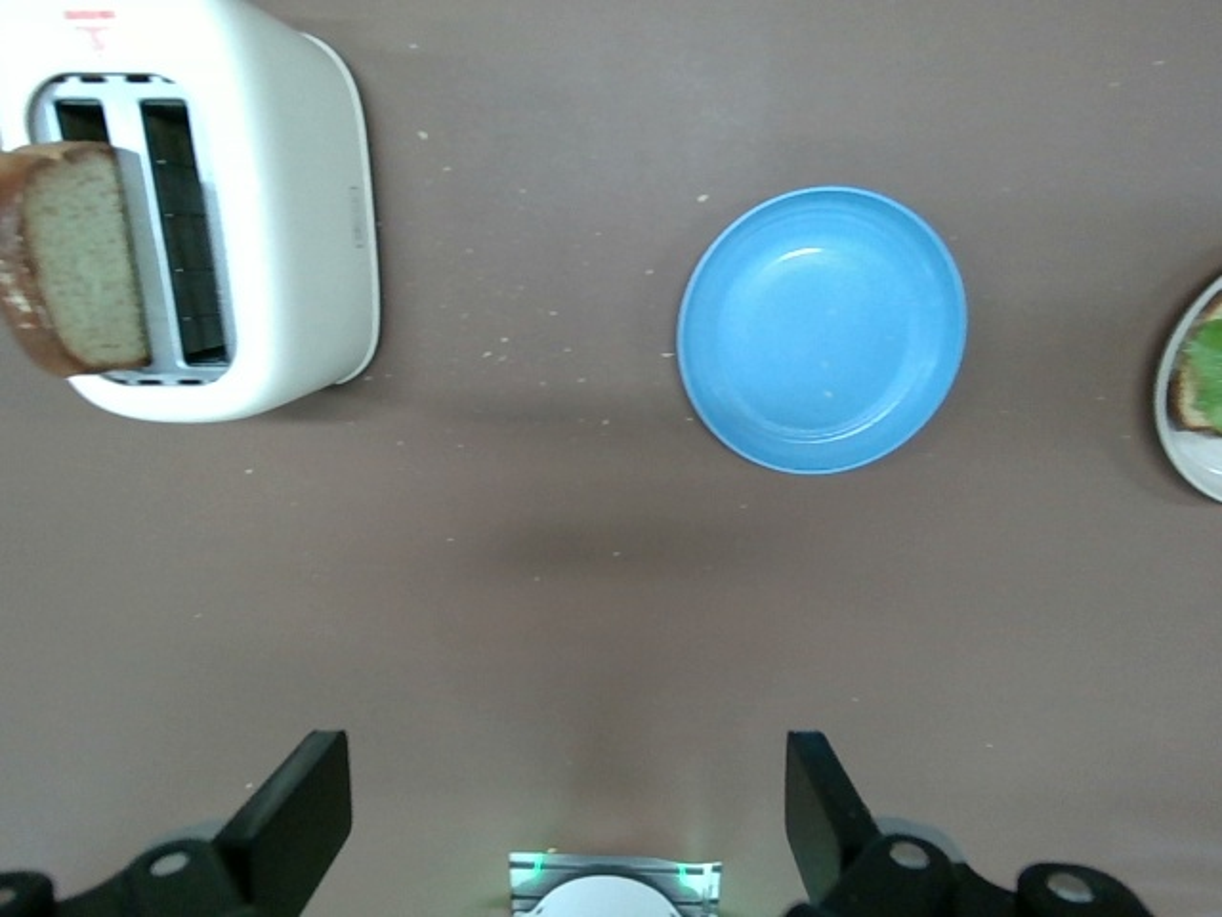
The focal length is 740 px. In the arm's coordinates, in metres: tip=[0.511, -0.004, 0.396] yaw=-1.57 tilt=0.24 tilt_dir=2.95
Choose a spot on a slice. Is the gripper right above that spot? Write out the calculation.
Slice: at (69, 291)
Where the gripper would land: (627, 377)
Gap right in the picture ≈ -0.249 m
Gap up in the picture ≈ 0.084 m
Picture right, in the arm's axes = (cos(yaw), sin(yaw)) = (cos(-1.57), sin(-1.57)) = (0.001, -1.000)
Picture up, in the arm's axes = (-sin(yaw), cos(yaw)) = (1.000, 0.001)
Move = gap right × picture right + gap up × picture up = -0.249 × (0.001, -1.000) + 0.084 × (1.000, 0.001) = (0.084, 0.249) m
Goal = tip + move = (0.511, -0.004) + (0.084, 0.249) = (0.595, 0.245) m
Distance to move = √(0.084² + 0.249²) = 0.263 m
Lined up (within 0.02 m)? 0.263 ≥ 0.02, so no
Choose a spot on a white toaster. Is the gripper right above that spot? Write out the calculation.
White toaster: at (226, 109)
Where the gripper would land: (627, 377)
Gap right in the picture ≈ -0.188 m
Gap up in the picture ≈ 0.165 m
Picture right, in the arm's axes = (cos(yaw), sin(yaw)) = (cos(-1.57), sin(-1.57)) = (0.001, -1.000)
Picture up, in the arm's axes = (-sin(yaw), cos(yaw)) = (1.000, 0.001)
Move = gap right × picture right + gap up × picture up = -0.188 × (0.001, -1.000) + 0.165 × (1.000, 0.001) = (0.165, 0.188) m
Goal = tip + move = (0.511, -0.004) + (0.165, 0.188) = (0.676, 0.184) m
Distance to move = √(0.165² + 0.188²) = 0.250 m
Lined up (within 0.02 m)? 0.250 ≥ 0.02, so no
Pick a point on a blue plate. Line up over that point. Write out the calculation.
Blue plate: at (825, 306)
Where the gripper would land: (627, 377)
Gap right in the picture ≈ 0.141 m
Gap up in the picture ≈ 0.051 m
Picture right, in the arm's axes = (cos(yaw), sin(yaw)) = (cos(-1.57), sin(-1.57)) = (0.001, -1.000)
Picture up, in the arm's axes = (-sin(yaw), cos(yaw)) = (1.000, 0.001)
Move = gap right × picture right + gap up × picture up = 0.141 × (0.001, -1.000) + 0.051 × (1.000, 0.001) = (0.051, -0.141) m
Goal = tip + move = (0.511, -0.004) + (0.051, -0.141) = (0.562, -0.145) m
Distance to move = √(0.051² + (-0.141)²) = 0.150 m
Lined up before the move (within 0.02 m)? 0.150 ≥ 0.02, so no
